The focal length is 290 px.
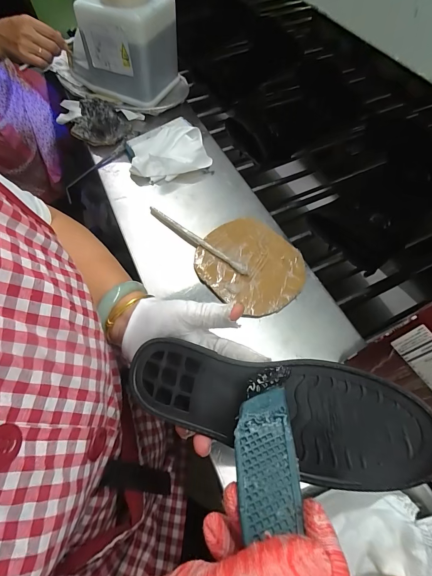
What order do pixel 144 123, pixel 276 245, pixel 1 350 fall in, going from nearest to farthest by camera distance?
pixel 1 350 < pixel 276 245 < pixel 144 123

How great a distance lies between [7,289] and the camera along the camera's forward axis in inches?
7.74

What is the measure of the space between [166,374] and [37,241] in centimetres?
15.6

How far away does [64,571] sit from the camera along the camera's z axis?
32.0 centimetres

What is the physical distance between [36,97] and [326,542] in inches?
47.18

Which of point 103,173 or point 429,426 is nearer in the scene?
point 429,426

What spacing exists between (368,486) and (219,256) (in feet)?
0.972

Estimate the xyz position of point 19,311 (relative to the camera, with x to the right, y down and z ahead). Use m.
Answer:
(-0.144, 0.016, 0.204)

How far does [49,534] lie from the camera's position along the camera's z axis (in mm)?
204

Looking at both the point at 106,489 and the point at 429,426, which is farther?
the point at 106,489

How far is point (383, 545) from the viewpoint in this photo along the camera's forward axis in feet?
0.952

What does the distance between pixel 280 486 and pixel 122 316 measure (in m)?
0.190

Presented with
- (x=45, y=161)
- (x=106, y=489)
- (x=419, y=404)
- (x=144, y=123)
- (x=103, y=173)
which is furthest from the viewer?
(x=45, y=161)

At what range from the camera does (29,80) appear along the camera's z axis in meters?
0.812

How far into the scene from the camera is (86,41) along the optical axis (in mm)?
489

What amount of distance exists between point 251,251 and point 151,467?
31.7cm

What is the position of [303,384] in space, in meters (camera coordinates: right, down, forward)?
(0.064, 0.069, 0.239)

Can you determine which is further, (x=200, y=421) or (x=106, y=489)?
(x=106, y=489)

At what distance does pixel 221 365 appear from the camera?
243 millimetres

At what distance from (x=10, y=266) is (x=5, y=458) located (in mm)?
122

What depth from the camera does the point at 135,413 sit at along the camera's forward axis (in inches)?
15.59

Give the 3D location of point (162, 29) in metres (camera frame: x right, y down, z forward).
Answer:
(-0.101, -0.487, 0.483)

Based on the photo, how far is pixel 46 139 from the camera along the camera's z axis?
0.883 m
